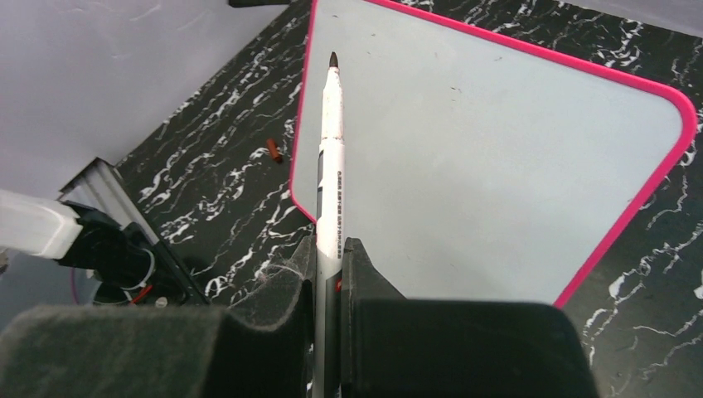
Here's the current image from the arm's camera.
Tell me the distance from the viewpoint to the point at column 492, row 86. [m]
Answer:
Its depth is about 0.266 metres.
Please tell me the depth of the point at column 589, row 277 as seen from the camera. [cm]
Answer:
Its depth is about 38.7 centimetres.
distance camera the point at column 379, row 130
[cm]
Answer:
That's 36.0 centimetres.
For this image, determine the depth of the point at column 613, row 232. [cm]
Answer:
It's 23.2 centimetres away.
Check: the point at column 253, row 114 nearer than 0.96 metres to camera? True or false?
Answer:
true
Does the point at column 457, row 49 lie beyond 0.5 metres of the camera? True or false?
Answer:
false
